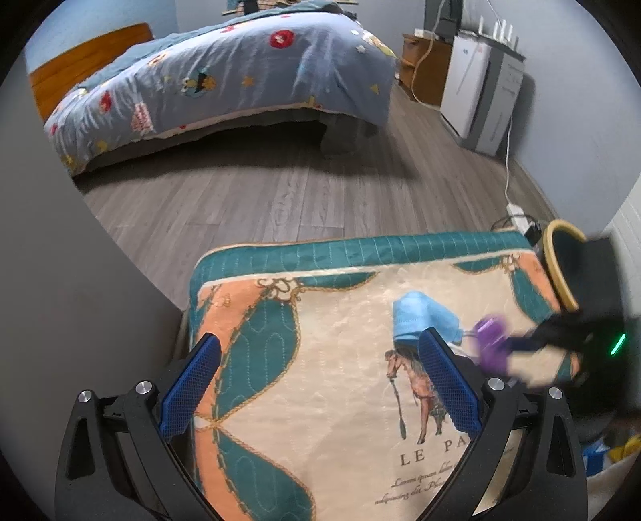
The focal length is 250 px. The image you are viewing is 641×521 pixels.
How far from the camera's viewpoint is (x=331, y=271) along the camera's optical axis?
0.28 m

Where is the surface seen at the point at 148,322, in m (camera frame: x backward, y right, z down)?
(-0.310, -0.272, 0.090)

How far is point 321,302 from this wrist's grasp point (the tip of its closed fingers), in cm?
13.8

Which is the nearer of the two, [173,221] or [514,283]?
[514,283]

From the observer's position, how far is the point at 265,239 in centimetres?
62.5

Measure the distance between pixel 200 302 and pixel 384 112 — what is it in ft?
2.42

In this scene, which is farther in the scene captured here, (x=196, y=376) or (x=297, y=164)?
(x=297, y=164)

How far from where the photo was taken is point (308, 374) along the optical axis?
22.9cm

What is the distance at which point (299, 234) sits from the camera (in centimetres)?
63.6

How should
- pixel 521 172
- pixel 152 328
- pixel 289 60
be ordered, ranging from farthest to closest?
pixel 521 172, pixel 289 60, pixel 152 328

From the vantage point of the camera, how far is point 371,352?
243 millimetres

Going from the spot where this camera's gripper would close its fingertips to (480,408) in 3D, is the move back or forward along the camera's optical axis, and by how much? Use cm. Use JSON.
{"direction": "back", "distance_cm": 7.2}

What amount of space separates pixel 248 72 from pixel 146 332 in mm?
771

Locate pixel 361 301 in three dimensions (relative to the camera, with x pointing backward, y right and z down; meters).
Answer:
(-0.272, 0.044, 0.042)

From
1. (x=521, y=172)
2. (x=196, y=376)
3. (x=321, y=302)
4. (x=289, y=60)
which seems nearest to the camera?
(x=196, y=376)

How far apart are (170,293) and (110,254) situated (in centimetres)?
33.2

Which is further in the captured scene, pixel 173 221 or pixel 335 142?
pixel 335 142

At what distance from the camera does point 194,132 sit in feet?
2.51

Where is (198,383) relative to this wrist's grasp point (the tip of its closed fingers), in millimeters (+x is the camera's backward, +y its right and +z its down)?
(44, -51, 15)

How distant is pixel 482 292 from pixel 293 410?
0.27 m

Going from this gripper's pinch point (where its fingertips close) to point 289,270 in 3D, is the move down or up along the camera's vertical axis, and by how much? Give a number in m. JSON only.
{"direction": "up", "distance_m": 0.028}

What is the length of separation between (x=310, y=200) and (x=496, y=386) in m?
0.69

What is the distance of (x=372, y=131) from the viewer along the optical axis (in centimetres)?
82.5

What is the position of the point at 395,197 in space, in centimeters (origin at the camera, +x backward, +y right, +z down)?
(-72.2, 23.0, -20.8)

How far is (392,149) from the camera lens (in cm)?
89.6

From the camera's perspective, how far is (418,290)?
0.28 metres

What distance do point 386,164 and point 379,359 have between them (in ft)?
2.52
